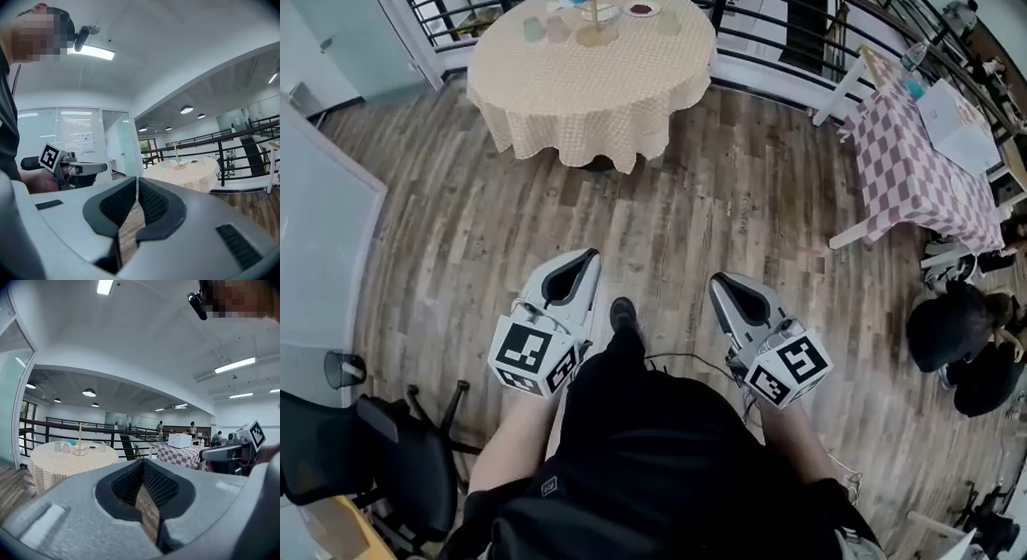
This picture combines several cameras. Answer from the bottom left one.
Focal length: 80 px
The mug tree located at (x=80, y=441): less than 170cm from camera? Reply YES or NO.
YES
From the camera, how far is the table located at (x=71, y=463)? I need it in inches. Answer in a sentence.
The estimated depth of the table located at (x=71, y=463) from the camera is 21.3in.
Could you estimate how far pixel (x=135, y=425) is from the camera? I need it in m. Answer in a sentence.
In camera coordinates, pixel (x=135, y=425) has a depth of 7.293m.
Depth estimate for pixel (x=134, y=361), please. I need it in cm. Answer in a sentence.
In camera coordinates, pixel (x=134, y=361) has a depth of 195.4cm.
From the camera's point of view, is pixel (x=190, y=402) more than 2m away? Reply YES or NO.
YES
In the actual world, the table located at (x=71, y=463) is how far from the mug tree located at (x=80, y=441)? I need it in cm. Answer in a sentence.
Taking depth into account, the table located at (x=71, y=463) and the mug tree located at (x=80, y=441) are 29.9cm apart.
